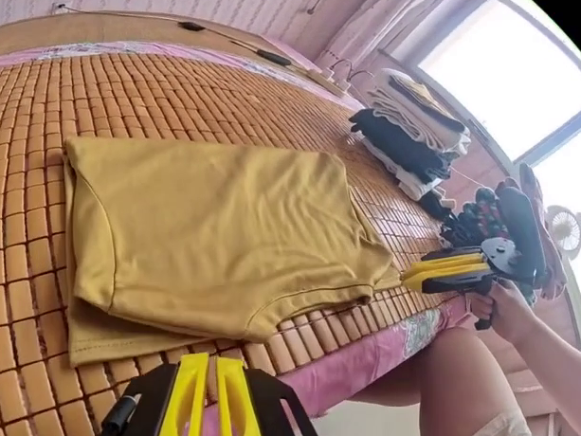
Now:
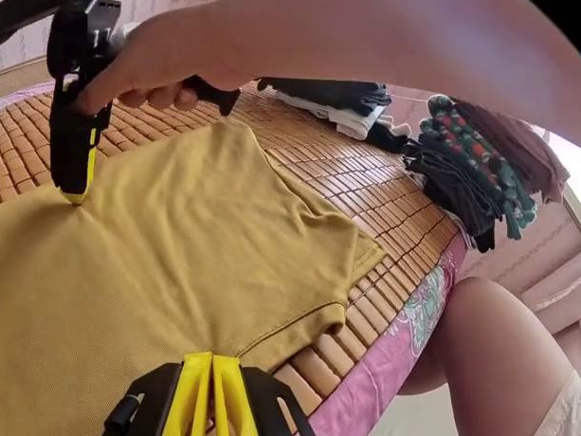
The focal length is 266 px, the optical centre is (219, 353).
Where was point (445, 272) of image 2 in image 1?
[441, 315]
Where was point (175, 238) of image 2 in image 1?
[288, 219]
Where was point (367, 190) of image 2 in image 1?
[405, 238]
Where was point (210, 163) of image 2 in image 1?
[314, 180]
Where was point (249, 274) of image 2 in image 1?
[324, 257]
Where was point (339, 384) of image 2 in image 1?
[358, 339]
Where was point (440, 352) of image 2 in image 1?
[420, 375]
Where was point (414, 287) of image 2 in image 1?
[416, 312]
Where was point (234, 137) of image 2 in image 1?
[332, 169]
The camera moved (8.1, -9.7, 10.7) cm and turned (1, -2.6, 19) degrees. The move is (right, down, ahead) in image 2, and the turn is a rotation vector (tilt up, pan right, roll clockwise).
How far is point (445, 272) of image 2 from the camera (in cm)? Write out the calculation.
Match in image 1: (441, 315)
Lens distortion: too large to triangulate
Depth by eye ≈ 31.9 cm
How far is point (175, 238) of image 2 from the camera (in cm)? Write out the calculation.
Match in image 1: (288, 219)
Lens distortion: too large to triangulate
Depth by eye ≈ 21.6 cm
